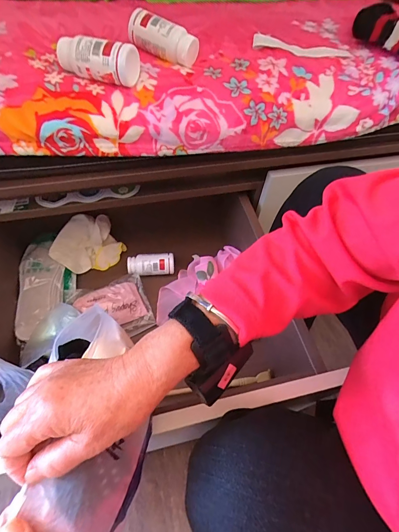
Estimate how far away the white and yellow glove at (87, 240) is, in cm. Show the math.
Edge pixels: (49, 250), (126, 250)
Actual size ≈ 18.1 cm
Size in pixels = 126 − 49 = 77 px
Focal length ≈ 300 px
Distance from the camera = focal length × actual size ÷ size in pixels = 300 × 18.1 ÷ 77 = 70.5 cm
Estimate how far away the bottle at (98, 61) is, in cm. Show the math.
Edge pixels: (56, 50), (140, 68)
Actual size ≈ 12.0 cm
Size in pixels = √((140 − 56)² + (68 − 50)²) = 86 px
Distance from the camera = focal length × actual size ÷ size in pixels = 300 × 12.0 ÷ 86 = 41.9 cm
